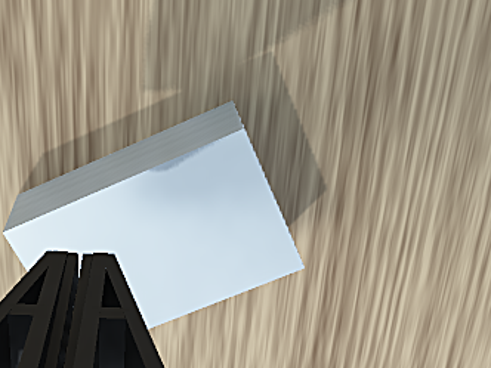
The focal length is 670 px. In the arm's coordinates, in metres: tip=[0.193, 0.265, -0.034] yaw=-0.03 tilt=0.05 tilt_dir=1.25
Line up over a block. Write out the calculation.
Block: pixel (167, 216)
Spot straight below the gripper: (90, 212)
Offset right in the picture: about 0.016 m
Offset up in the picture: about -0.001 m
Picture right, in the arm's axes = (cos(yaw), sin(yaw)) = (cos(-0.03), sin(-0.03)) = (1.000, -0.030)
Picture up, in the arm's axes = (-sin(yaw), cos(yaw)) = (0.030, 1.000)
Move = offset right * picture right + offset up * picture up = 0.016 * (1.000, -0.030) + (-0.001) * (0.030, 1.000) = (0.016, -0.001) m
Target = tip + move = (0.193, 0.265) + (0.016, -0.001) = (0.209, 0.264) m
Distance to move = sqrt(0.016^2 + (-0.001)^2) = 0.016 m
Already lined up (within 0.02 m)? 0.016 < 0.02, so yes
